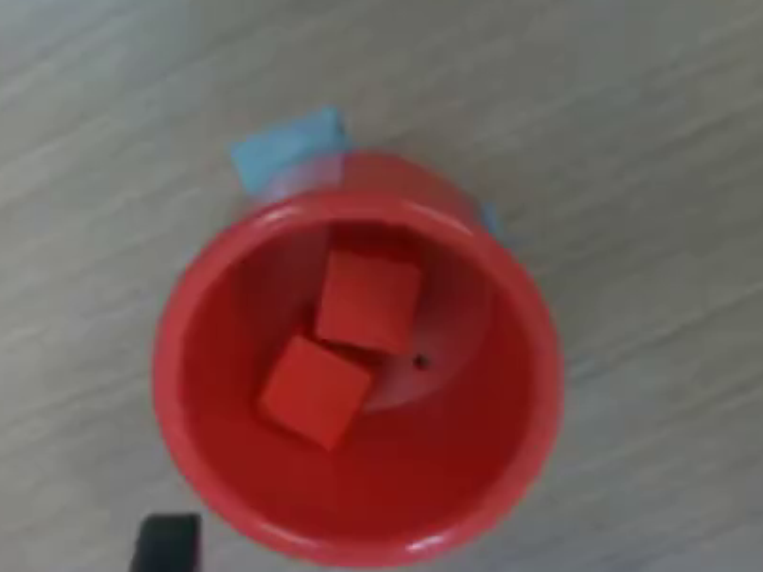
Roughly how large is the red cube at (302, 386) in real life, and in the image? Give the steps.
True size ≈ 2.5 cm
Opposite edges: (273, 371), (355, 414)
Apparent size = √((355 - 273)² + (414 - 371)²) = 93 px
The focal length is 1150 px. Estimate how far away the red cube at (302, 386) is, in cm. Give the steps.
Distance = focal length × true size / apparent size = 1150 × 2.5 / 93 = 30.9 cm
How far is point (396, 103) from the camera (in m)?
0.324
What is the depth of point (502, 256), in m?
0.264
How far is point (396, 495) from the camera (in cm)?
30.3
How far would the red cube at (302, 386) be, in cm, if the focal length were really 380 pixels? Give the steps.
Distance = focal length × true size / apparent size = 380 × 2.5 / 93 = 10.2 cm
